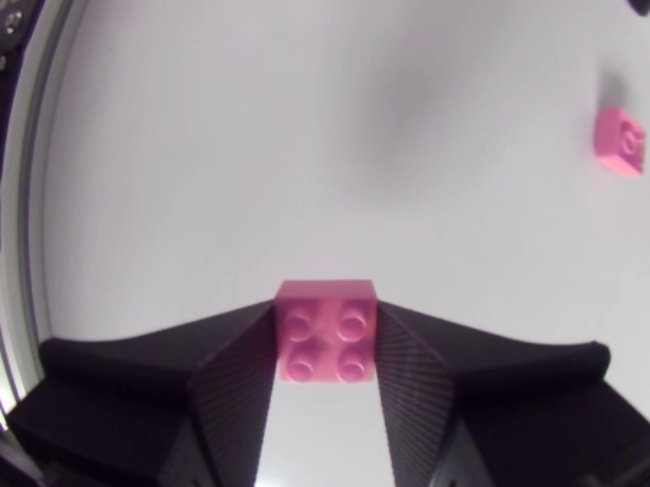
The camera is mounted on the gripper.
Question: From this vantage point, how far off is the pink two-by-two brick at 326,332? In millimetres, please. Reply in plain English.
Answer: The distance from the camera to the pink two-by-two brick at 326,332 is 93 mm.

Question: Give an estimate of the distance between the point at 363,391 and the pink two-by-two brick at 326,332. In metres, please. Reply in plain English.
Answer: The distance of the point at 363,391 from the pink two-by-two brick at 326,332 is about 0.091 m.

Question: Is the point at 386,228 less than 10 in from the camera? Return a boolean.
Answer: true

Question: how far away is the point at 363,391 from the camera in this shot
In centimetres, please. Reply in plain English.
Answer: In this image, the depth of the point at 363,391 is roughly 16.3 cm.

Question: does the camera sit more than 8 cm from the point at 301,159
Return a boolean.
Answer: true

